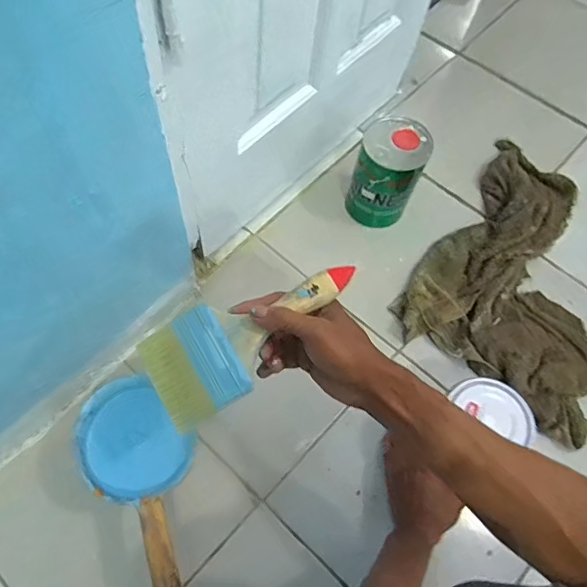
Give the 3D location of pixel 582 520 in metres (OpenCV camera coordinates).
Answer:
(0.205, 0.164, 0.346)

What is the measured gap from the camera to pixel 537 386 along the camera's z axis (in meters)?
0.687

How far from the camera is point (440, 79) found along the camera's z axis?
42.72 inches

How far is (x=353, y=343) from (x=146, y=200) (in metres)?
0.276

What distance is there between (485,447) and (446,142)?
91.7 centimetres

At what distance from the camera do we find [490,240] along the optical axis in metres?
0.787

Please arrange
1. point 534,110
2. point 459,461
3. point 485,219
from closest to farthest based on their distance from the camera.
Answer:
point 459,461 < point 485,219 < point 534,110

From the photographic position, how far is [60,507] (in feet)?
1.875

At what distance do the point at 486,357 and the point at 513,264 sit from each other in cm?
16.9

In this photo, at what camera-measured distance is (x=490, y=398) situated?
559 mm

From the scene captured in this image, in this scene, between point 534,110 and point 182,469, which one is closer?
point 182,469

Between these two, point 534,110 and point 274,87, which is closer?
point 274,87

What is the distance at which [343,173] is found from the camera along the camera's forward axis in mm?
849

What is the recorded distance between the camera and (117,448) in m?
0.515

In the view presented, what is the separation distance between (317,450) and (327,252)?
0.405m

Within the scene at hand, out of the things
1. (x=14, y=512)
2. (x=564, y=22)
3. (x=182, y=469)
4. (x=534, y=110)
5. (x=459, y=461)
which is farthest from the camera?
(x=564, y=22)

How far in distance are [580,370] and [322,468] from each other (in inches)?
15.77

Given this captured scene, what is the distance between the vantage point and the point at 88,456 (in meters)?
0.502

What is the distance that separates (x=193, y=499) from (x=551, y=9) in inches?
49.99

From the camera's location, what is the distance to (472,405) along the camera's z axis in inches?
21.82

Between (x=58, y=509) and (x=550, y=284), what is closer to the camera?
(x=58, y=509)

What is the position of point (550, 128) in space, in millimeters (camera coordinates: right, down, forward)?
(473, -302, 976)

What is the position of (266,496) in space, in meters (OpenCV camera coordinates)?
(-0.037, 0.270, 0.601)
